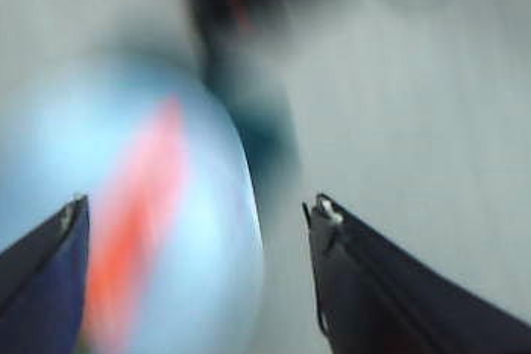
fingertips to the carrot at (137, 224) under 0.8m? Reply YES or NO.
YES

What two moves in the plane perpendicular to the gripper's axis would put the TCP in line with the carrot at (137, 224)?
left 0.044m; down 0.180m

